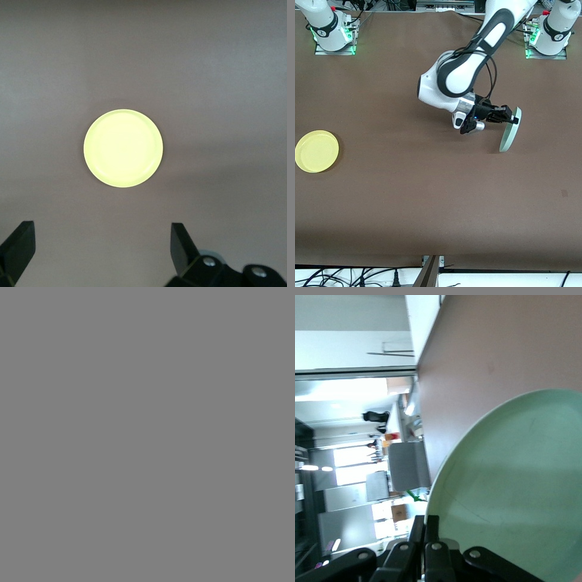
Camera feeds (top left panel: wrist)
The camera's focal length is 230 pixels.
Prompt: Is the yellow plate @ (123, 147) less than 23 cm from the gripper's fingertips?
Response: nope

